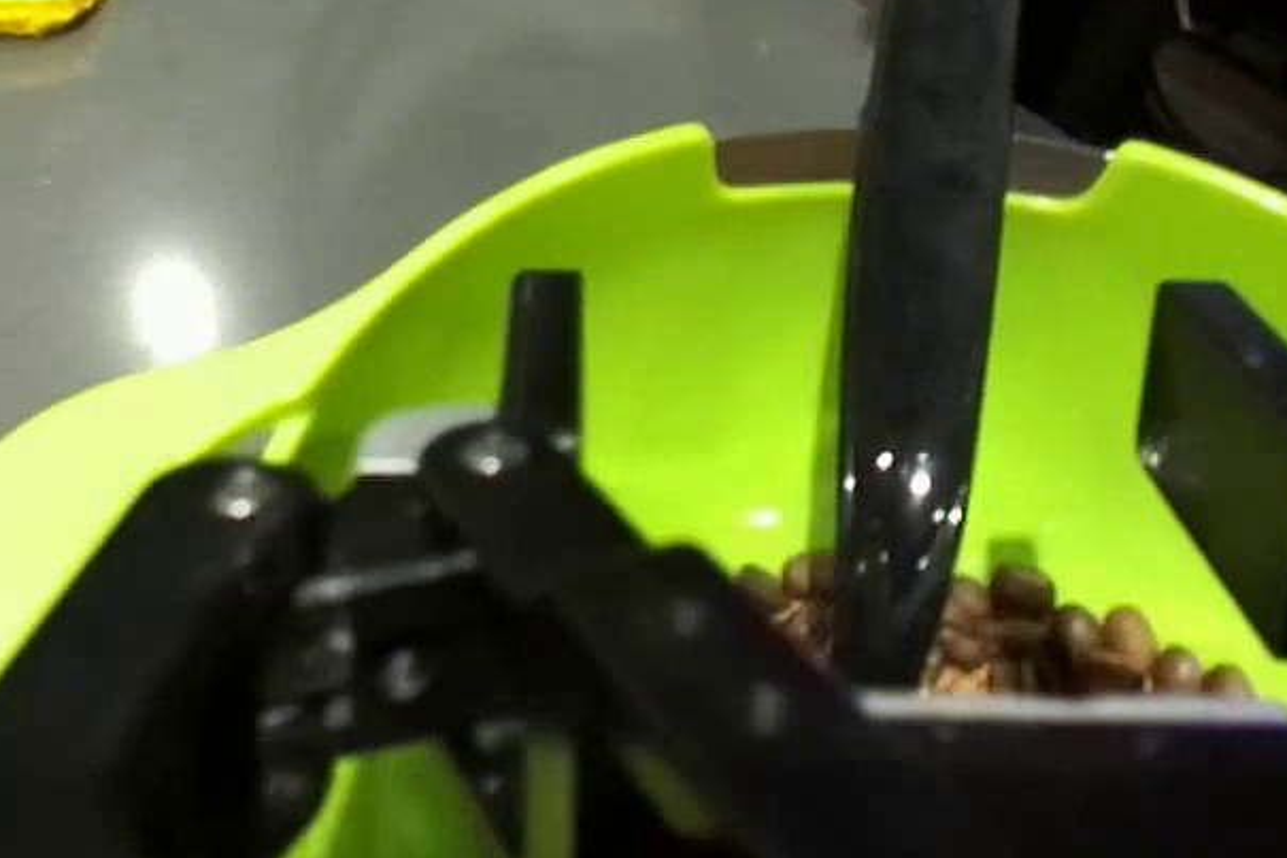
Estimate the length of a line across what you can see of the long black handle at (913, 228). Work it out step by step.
True size ~ 2.2 cm
Opposite edges: (849, 221), (1001, 239)
Size in pixels = sqrt((1001 - 849)**2 + (239 - 221)**2) = 153 px
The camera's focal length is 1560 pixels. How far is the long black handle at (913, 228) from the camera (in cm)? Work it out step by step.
Depth = focal length * true size / size in pixels = 1560 * 2.2 / 153 = 22.4 cm
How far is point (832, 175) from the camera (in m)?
0.245
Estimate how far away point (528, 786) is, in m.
0.109
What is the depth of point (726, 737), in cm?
8.5
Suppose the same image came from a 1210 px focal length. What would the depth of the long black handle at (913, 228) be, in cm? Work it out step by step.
Depth = focal length * true size / size in pixels = 1210 * 2.2 / 153 = 17.4 cm
